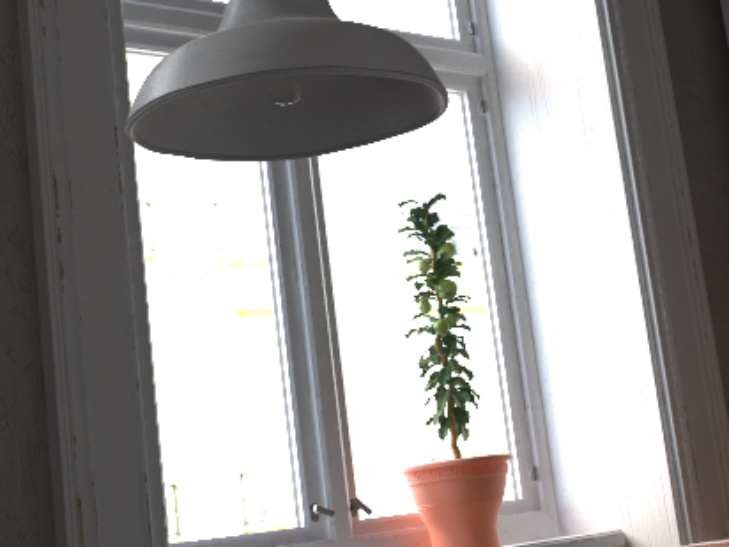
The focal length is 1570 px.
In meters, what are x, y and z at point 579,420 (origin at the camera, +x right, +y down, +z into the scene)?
(0.52, 0.36, 3.80)

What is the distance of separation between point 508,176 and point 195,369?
12.7 feet

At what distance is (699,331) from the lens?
3728mm

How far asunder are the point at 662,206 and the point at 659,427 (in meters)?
0.53

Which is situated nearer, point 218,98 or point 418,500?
point 218,98

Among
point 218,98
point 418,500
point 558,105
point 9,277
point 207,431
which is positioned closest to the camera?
point 218,98

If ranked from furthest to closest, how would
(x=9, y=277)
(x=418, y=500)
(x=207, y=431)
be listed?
(x=207, y=431) > (x=418, y=500) > (x=9, y=277)

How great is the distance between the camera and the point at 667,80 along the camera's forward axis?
384cm

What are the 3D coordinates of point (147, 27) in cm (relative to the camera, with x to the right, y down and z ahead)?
(-46, -53, 337)

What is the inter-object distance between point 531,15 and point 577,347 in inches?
33.6

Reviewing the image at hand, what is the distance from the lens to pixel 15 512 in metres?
2.56

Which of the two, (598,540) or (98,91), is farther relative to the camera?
(598,540)

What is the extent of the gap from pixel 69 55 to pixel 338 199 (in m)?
5.67

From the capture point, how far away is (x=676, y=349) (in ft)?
12.0

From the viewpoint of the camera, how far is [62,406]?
2.61m

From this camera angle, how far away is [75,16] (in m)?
2.77

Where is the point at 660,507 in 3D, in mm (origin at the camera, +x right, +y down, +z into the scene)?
(682, 537, 3608)

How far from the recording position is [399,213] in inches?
341

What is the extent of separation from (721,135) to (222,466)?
4143 mm

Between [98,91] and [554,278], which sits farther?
[554,278]

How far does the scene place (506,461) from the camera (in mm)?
3522

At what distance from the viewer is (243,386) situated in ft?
25.5

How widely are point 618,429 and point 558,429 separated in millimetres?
194
